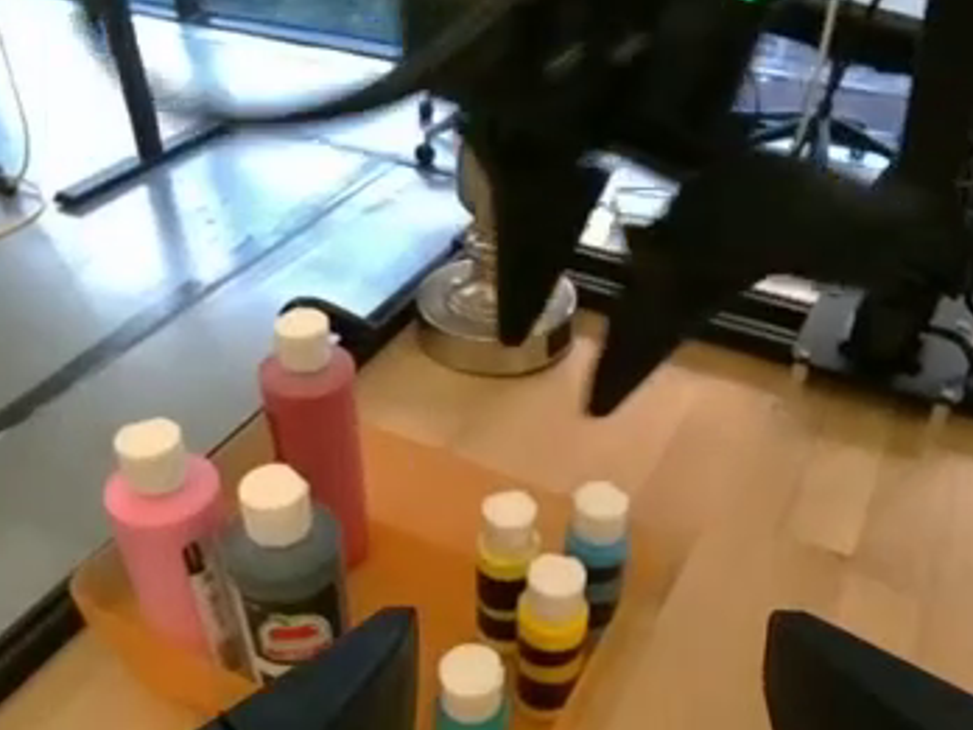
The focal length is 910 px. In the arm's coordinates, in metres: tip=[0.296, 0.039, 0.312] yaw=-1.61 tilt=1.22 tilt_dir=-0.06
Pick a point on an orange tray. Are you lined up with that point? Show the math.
Orange tray: at (124, 613)
Going straight down, the gripper lands: below the image
Offset right in the image ≈ -0.183 m
Offset up in the image ≈ 0.230 m
Image right, in the arm's axes = (cos(yaw), sin(yaw)) = (cos(-1.61), sin(-1.61)) = (-0.039, -0.999)
Image up, in the arm's axes = (-sin(yaw), cos(yaw)) = (0.999, -0.039)
Move = offset right × image right + offset up × image up = -0.183 × (-0.039, -0.999) + 0.230 × (0.999, -0.039) = (0.237, 0.174) m
New position = tip + move = (0.296, 0.039) + (0.237, 0.174) = (0.533, 0.213) m
Distance to move = √(0.237² + 0.174²) = 0.294 m
Lined up (within 0.02 m)? 0.294 ≥ 0.02, so no
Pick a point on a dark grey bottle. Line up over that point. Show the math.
Dark grey bottle: at (283, 571)
Going straight down, the gripper lands: below the image
Offset right in the image ≈ -0.089 m
Offset up in the image ≈ 0.189 m
Image right, in the arm's axes = (cos(yaw), sin(yaw)) = (cos(-1.61), sin(-1.61)) = (-0.039, -0.999)
Image up, in the arm's axes = (-sin(yaw), cos(yaw)) = (0.999, -0.039)
Move = offset right × image right + offset up × image up = -0.089 × (-0.039, -0.999) + 0.189 × (0.999, -0.039) = (0.192, 0.082) m
New position = tip + move = (0.296, 0.039) + (0.192, 0.082) = (0.488, 0.121) m
Distance to move = √(0.192² + 0.082²) = 0.209 m
Lined up to begin with (within 0.02 m)? 0.209 ≥ 0.02, so no
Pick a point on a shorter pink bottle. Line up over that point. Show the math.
Shorter pink bottle: at (163, 538)
Going straight down, the gripper lands: below the image
Offset right in the image ≈ -0.146 m
Offset up in the image ≈ 0.212 m
Image right, in the arm's axes = (cos(yaw), sin(yaw)) = (cos(-1.61), sin(-1.61)) = (-0.039, -0.999)
Image up, in the arm's axes = (-sin(yaw), cos(yaw)) = (0.999, -0.039)
Move = offset right × image right + offset up × image up = -0.146 × (-0.039, -0.999) + 0.212 × (0.999, -0.039) = (0.217, 0.138) m
New position = tip + move = (0.296, 0.039) + (0.217, 0.138) = (0.513, 0.177) m
Distance to move = √(0.217² + 0.138²) = 0.257 m
Lined up to begin with (within 0.02 m)? 0.257 ≥ 0.02, so no
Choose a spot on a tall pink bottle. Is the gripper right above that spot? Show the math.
Tall pink bottle: at (314, 423)
Going straight down, the gripper lands: below the image
Offset right in the image ≈ -0.097 m
Offset up in the image ≈ 0.308 m
Image right, in the arm's axes = (cos(yaw), sin(yaw)) = (cos(-1.61), sin(-1.61)) = (-0.039, -0.999)
Image up, in the arm's axes = (-sin(yaw), cos(yaw)) = (0.999, -0.039)
Move = offset right × image right + offset up × image up = -0.097 × (-0.039, -0.999) + 0.308 × (0.999, -0.039) = (0.311, 0.085) m
New position = tip + move = (0.296, 0.039) + (0.311, 0.085) = (0.607, 0.124) m
Distance to move = √(0.311² + 0.085²) = 0.322 m
Lined up (within 0.02 m)? 0.322 ≥ 0.02, so no
